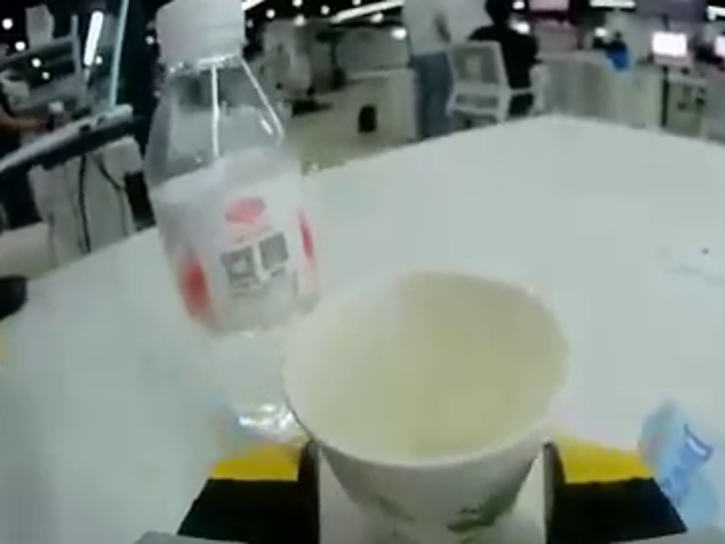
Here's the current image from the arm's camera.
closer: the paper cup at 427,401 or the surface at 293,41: The paper cup at 427,401.
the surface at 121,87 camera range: 0.47 metres.
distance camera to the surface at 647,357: 0.18 metres.
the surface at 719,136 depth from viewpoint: 1.95 metres.
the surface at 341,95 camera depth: 4.95 metres.
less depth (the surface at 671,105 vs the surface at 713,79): The surface at 713,79.
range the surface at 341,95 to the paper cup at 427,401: 5.30 metres.
